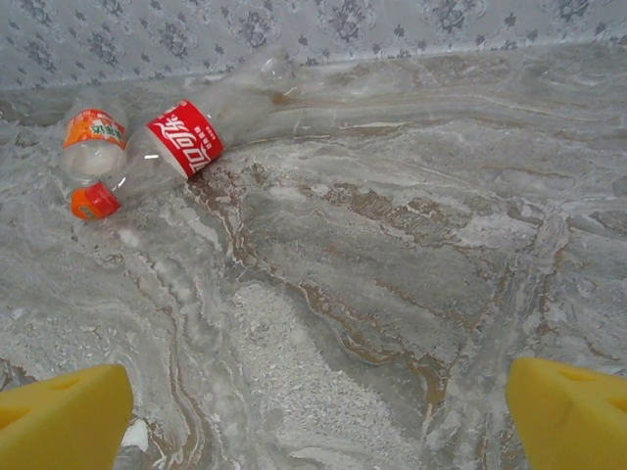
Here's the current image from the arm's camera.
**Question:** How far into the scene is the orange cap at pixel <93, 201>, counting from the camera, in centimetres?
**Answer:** Looks like 33.9 cm.

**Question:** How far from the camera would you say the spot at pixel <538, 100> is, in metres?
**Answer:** Its depth is about 0.350 m.

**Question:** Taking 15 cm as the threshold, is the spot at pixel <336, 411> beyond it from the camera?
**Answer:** Yes

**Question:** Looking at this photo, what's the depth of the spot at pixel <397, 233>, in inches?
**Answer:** The spot at pixel <397, 233> sits about 11.9 in away.

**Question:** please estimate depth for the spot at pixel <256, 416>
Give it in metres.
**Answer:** Approximately 0.247 m.

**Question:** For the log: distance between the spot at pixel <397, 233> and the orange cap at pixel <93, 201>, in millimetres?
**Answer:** About 267 mm apart.

